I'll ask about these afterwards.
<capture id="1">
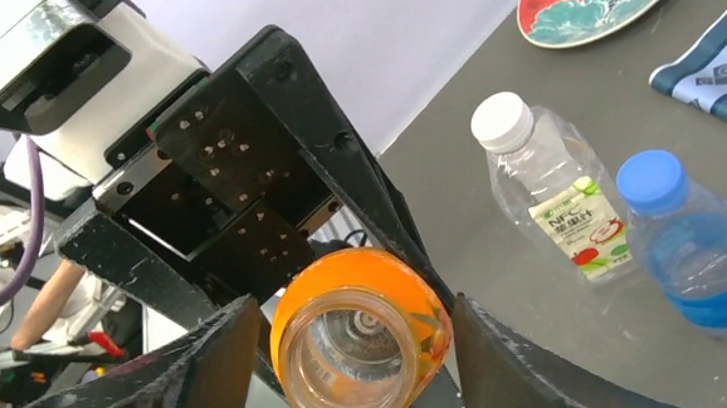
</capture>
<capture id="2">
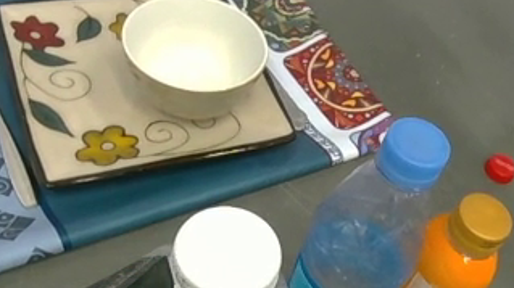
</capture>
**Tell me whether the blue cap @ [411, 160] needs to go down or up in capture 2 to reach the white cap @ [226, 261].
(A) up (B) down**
B

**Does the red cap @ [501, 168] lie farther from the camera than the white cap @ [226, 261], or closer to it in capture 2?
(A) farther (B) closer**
A

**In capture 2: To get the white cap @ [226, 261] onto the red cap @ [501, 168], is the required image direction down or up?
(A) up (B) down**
A

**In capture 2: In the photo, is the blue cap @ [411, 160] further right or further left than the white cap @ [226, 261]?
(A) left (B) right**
B

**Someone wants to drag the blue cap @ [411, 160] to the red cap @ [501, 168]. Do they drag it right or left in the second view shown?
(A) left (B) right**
B

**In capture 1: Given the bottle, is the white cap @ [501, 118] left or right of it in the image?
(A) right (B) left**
B

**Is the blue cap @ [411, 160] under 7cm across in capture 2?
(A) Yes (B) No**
A

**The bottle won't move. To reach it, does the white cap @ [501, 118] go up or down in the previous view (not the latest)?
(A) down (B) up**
A

